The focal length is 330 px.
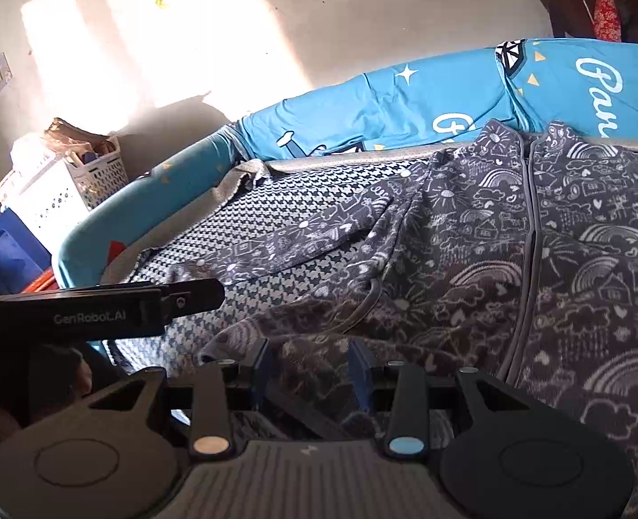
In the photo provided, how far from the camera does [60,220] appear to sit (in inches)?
23.12

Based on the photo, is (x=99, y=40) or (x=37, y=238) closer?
(x=37, y=238)

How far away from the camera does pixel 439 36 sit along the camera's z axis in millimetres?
987

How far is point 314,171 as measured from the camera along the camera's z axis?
698mm

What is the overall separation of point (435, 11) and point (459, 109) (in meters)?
0.835

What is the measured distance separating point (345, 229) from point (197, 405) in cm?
34.1

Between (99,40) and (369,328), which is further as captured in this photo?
(99,40)

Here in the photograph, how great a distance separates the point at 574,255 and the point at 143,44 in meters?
1.185

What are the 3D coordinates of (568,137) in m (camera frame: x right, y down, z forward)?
(0.341, -0.169, 0.337)

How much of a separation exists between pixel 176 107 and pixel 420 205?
0.882 m

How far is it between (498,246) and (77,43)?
1281 mm

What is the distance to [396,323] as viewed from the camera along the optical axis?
0.247 m

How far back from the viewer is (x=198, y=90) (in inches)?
35.72

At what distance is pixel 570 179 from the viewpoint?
29.5 cm

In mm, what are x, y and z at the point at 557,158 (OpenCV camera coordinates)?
(319, -137, 345)

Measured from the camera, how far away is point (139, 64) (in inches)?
32.18

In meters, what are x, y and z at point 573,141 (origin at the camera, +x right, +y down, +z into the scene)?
(0.344, -0.162, 0.329)

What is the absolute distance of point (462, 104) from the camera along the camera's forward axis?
0.489 meters

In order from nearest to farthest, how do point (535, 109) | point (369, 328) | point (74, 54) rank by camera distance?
1. point (369, 328)
2. point (535, 109)
3. point (74, 54)

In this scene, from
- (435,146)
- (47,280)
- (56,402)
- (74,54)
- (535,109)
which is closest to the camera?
(56,402)

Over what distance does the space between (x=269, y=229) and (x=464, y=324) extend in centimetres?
38.3

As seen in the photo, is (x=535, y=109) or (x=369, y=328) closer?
(x=369, y=328)

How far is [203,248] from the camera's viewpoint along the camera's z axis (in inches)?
22.51
